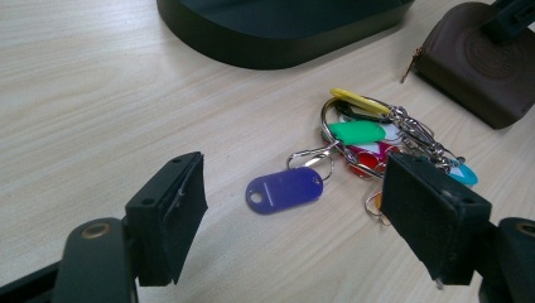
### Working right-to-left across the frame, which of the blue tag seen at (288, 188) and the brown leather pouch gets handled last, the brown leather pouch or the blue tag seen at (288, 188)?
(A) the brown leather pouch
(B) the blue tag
B

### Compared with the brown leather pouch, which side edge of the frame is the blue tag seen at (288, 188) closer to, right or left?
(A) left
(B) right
A

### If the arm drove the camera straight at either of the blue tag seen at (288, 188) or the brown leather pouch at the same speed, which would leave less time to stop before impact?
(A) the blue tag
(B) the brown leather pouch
A

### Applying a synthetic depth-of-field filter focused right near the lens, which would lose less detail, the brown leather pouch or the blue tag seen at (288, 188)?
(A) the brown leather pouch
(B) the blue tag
B

